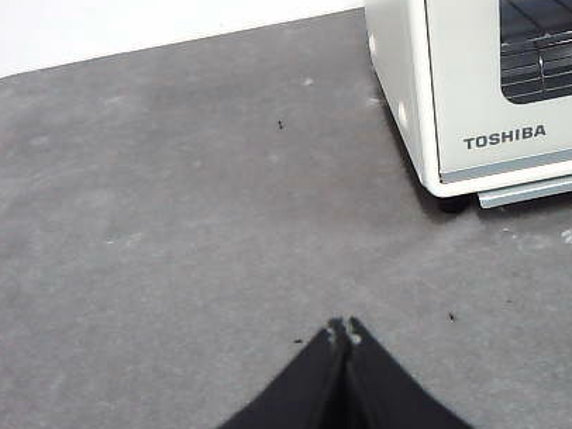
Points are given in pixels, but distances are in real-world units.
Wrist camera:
(1) What's the length of the vector from the spot at column 265, row 52 to the spot at column 474, row 85?
Solution: 14.9 in
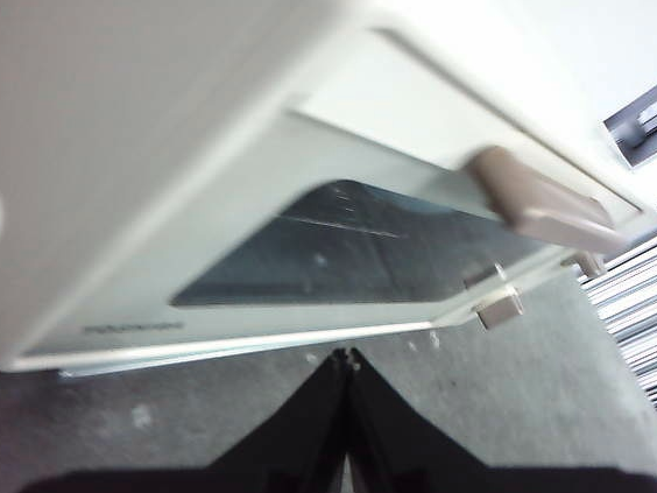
(2) What's the length of the vector from the spot at column 400, row 13 to the spot at column 297, row 477?
Solution: 3.2 in
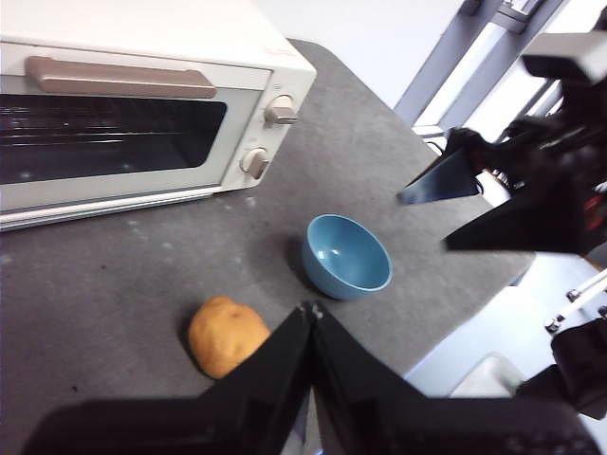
(3) What's the length of the vector from the spot at column 378, row 368 to the spot at column 11, row 388?
Solution: 13.3 in
